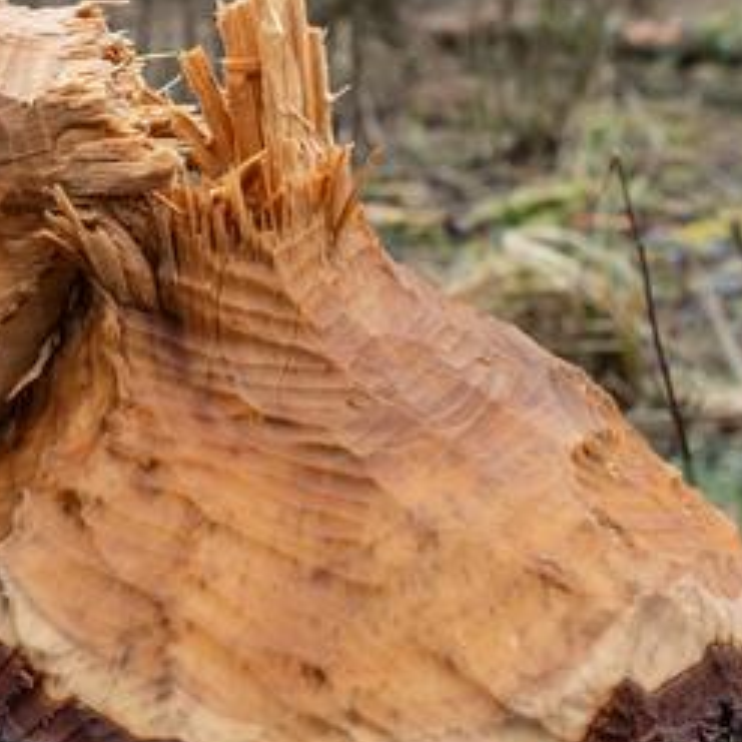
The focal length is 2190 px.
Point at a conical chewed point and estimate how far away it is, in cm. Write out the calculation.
Location: (325, 482)
Opposite edges: (64, 229), (659, 689)
Apparent span = sqrt((659 - 64)^2 + (689 - 229)^2) = 752 px
Actual span ≈ 23.6 cm
Distance = focal length * actual span / apparent span = 2190 * 23.6 / 752 = 68.7 cm
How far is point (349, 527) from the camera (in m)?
0.674
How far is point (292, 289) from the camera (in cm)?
71.9
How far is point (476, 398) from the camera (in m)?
0.716
